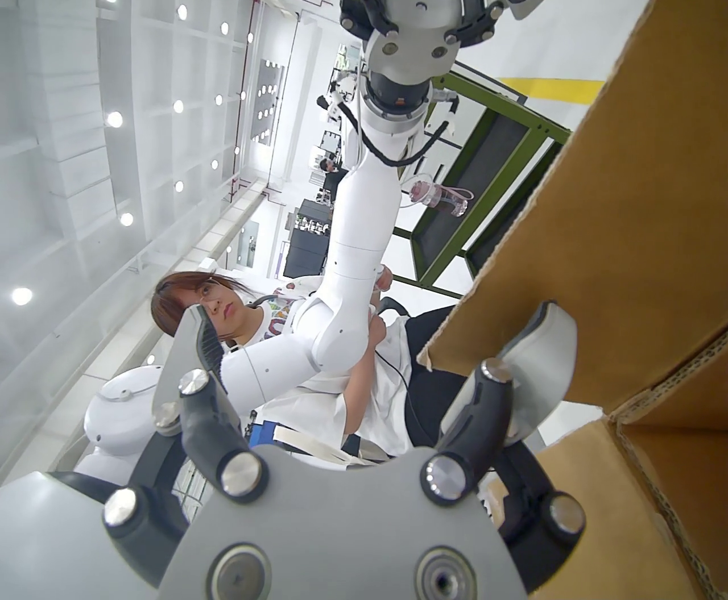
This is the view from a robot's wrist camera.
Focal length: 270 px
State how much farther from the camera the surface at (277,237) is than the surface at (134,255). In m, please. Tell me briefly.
My estimate is 1.72 m.
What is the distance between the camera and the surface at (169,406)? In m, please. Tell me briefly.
Roughly 0.08 m.
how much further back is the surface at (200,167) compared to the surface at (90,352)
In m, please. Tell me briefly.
Just about 1.51 m.
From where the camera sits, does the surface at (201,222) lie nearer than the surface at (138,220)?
No
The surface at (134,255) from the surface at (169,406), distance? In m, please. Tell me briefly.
My estimate is 6.33 m.
